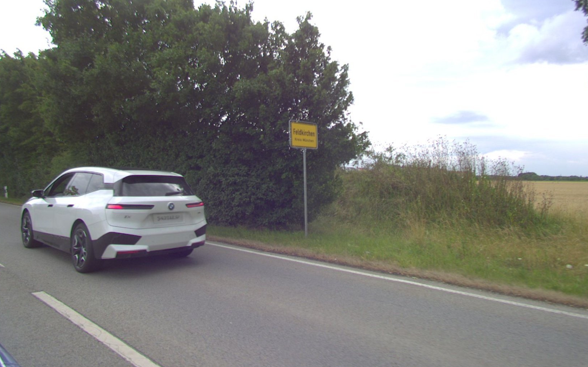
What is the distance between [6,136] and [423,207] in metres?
25.5

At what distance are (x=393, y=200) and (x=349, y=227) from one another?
83.1 inches

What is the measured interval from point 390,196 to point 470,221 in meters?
3.06

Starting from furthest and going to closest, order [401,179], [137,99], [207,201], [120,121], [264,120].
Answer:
[401,179] > [120,121] > [137,99] > [264,120] > [207,201]

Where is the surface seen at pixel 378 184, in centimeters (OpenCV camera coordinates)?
(360, 5, 1565)

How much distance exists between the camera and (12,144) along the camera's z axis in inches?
890

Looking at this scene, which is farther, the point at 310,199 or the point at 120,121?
the point at 120,121

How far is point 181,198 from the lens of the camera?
4625 mm

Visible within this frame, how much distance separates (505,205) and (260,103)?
9291 millimetres

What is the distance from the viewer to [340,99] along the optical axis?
10.2m

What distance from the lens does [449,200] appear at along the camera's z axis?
13048 millimetres

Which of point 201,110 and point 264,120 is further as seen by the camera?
point 201,110

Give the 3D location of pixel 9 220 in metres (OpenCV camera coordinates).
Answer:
(-10.24, 1.31, 12.54)

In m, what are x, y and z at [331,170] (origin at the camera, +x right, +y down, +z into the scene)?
(1.11, -0.39, 10.75)

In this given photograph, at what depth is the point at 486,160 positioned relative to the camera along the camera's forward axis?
1326 cm

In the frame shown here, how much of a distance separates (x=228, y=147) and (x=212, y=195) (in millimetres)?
5920

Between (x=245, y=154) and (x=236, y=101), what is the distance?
1644mm

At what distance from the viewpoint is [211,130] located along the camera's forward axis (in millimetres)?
11163

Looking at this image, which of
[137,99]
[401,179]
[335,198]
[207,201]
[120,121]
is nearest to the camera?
[207,201]

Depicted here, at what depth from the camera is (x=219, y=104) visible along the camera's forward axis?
1030cm

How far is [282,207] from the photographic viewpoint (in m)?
9.10

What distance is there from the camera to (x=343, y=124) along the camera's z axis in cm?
1022

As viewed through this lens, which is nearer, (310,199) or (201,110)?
(310,199)
